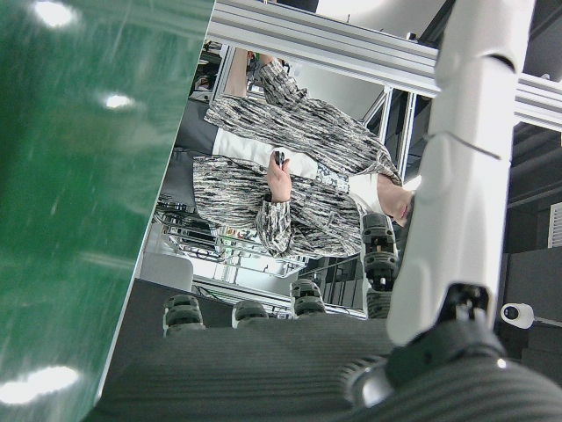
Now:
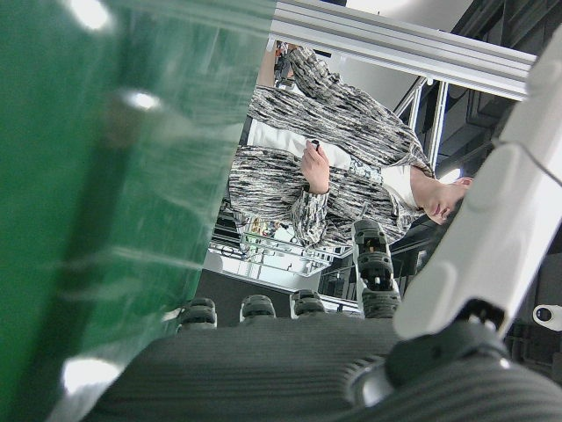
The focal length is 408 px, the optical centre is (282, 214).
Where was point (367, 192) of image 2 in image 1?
[334, 201]
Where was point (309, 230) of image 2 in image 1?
[274, 239]
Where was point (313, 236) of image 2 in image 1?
[278, 244]
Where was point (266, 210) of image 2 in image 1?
[233, 219]
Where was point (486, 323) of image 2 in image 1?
on the gripper
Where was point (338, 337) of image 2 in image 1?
on the gripper
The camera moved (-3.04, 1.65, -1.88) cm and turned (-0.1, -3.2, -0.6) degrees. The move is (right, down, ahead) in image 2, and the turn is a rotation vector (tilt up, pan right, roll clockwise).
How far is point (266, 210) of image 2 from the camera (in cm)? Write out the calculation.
Match in image 1: (233, 219)
Lens distortion: small
Without the rotation = (233, 219) rotated by (0.1, 3.2, 0.6) degrees = (256, 218)
Disparity in x = 256 - 266 = -10 px
Pixels from centre = 256 - 282 = -26 px
Depth = (focal length * move right - pixels from centre * move ahead) / disparity = (408 * (-3.04) - (-26) * (-1.88)) / (-10) = (-1240.32 - 48.88) / (-10) = -1289.2 / (-10) = 128.9 cm
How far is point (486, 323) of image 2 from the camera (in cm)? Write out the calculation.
Match in image 1: it moves with the camera, so can't triangulate
Estimated depth: about 7.1 cm
